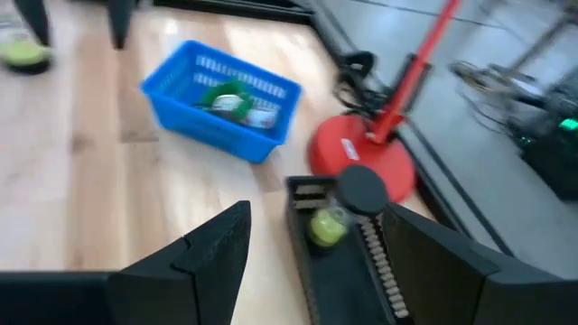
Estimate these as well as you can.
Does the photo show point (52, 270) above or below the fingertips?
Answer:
below
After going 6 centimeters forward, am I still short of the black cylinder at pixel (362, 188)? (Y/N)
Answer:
Y
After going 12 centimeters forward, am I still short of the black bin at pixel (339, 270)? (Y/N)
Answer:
Y
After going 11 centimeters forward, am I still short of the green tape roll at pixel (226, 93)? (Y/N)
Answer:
Y
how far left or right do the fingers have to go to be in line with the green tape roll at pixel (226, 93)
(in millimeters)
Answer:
89 millimeters left
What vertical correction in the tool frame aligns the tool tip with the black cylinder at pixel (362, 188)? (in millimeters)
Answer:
46 millimeters down
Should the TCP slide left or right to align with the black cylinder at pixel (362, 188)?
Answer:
right
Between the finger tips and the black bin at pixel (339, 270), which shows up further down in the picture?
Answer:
the black bin at pixel (339, 270)
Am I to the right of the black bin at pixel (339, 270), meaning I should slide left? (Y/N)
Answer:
N
